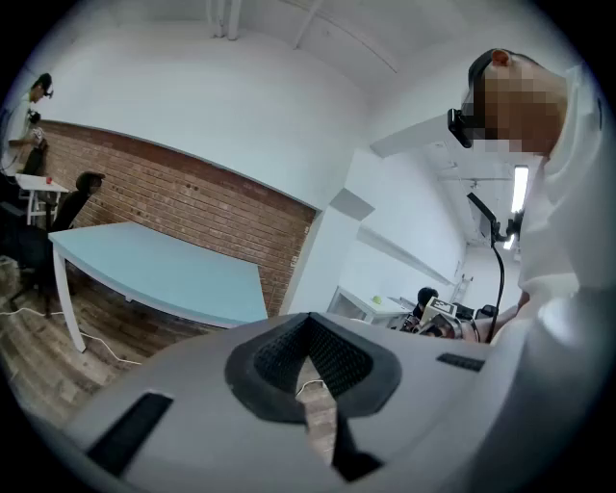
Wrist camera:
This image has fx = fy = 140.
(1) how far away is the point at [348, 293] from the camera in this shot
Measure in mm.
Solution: 1499
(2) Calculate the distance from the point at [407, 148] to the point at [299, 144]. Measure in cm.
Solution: 90.9
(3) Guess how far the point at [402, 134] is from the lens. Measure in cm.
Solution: 83.2
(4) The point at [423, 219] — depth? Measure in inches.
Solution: 79.5
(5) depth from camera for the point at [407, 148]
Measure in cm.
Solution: 94.5
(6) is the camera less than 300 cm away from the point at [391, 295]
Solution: Yes.
